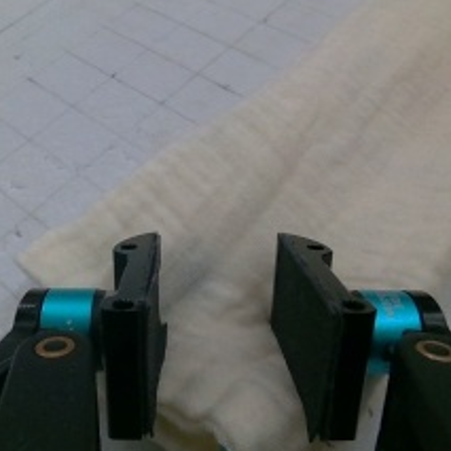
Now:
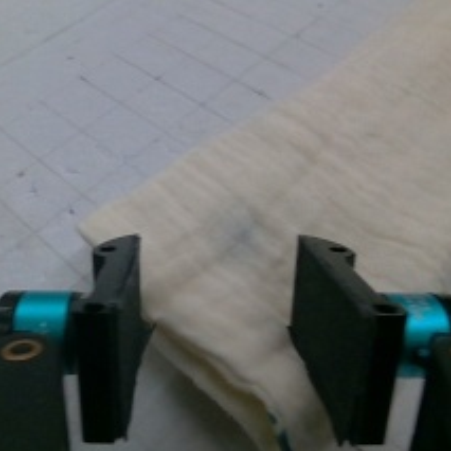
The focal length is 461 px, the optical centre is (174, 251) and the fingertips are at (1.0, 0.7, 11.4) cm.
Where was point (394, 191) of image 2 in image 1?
[377, 195]
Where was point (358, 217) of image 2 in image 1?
[340, 221]
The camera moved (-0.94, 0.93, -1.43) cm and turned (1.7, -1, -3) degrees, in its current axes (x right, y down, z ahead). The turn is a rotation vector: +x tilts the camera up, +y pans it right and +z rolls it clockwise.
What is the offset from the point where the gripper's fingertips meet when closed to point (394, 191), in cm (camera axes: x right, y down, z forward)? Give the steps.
In image 1: (377, 195)
Lens distortion: small
Corrected for the turn = (377, 195) rotated by (-1.7, 1, 3) degrees = (388, 219)
Shift in y = 219 - 191 = 28 px
Pixels from centre = 219 - 251 = -32 px
Depth = (focal length × move down - pixels from centre × move ahead) / shift = (461 × 0.93 - (-32) × (-1.43)) / 28 = (428.73 - 45.76) / 28 = 382.97 / 28 = 13.7 cm
Right of the camera = (x - centre x) × depth / focal length = (394 - 174) × 13.7 / 461 = 6.5 cm
Down from the camera = (y - centre y) × depth / focal length = (191 - 251) × 13.7 / 461 = -1.8 cm
Offset = (right, down, depth) - fingertips = (6.5, -1.8, 13.7) - (1.0, 0.7, 11.4) = (5.5, -2.5, 2.3) cm
Between the fingers? no
